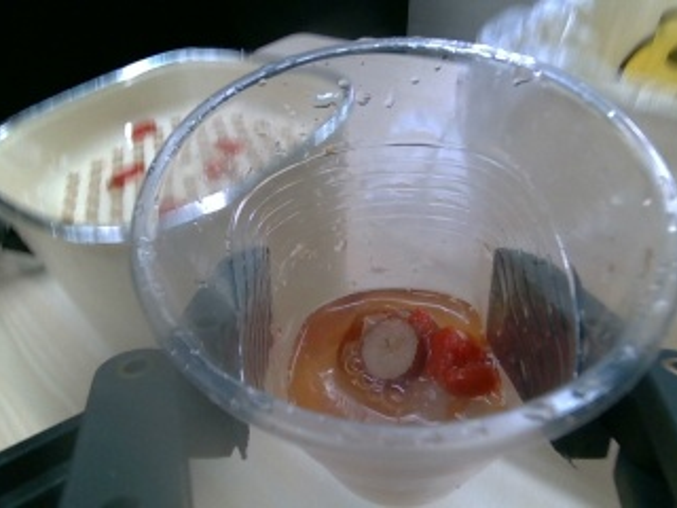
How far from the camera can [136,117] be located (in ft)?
0.82

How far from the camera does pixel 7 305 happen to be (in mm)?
312

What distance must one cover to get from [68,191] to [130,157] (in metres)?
0.03

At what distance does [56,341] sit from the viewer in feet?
0.93

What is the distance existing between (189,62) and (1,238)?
0.17 metres

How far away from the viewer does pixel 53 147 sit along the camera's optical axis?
0.742 feet

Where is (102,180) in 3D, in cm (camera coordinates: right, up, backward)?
(-11.6, 3.6, -22.7)

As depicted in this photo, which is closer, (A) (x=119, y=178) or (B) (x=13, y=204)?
(B) (x=13, y=204)

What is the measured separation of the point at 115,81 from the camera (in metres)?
0.24

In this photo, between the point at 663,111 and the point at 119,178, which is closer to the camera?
the point at 663,111

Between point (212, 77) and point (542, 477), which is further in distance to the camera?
point (212, 77)

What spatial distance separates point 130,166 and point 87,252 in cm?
6.8

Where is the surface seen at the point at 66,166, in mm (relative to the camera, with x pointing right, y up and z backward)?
(-135, 44, -229)

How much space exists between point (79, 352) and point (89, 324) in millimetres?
22

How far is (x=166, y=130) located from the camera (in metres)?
0.25

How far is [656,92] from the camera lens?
0.14 metres

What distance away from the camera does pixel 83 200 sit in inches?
8.57
